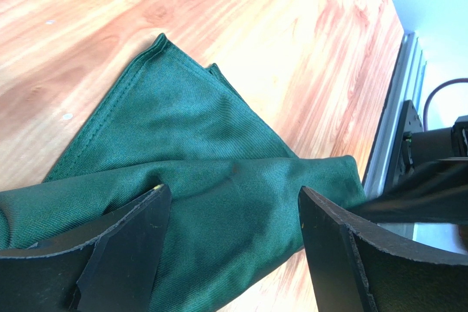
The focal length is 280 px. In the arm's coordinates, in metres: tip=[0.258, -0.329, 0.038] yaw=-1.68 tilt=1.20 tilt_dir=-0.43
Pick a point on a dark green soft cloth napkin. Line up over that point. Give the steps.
Dark green soft cloth napkin: at (213, 163)
Spot straight below the gripper: (200, 197)
Gap right in the picture ≈ 0.010 m
Gap up in the picture ≈ 0.023 m
Picture right, in the arm's axes = (cos(yaw), sin(yaw)) = (cos(-1.68), sin(-1.68)) = (-0.109, -0.994)
Picture up, in the arm's axes = (-sin(yaw), cos(yaw)) = (0.994, -0.109)
Move = gap right × picture right + gap up × picture up = 0.010 × (-0.109, -0.994) + 0.023 × (0.994, -0.109) = (0.022, -0.012) m
Goal = tip + move = (0.258, -0.329) + (0.022, -0.012) = (0.280, -0.341) m
Distance to move = √(0.022² + (-0.012)²) = 0.025 m
Lined up to begin with (within 0.02 m)? 0.025 ≥ 0.02, so no
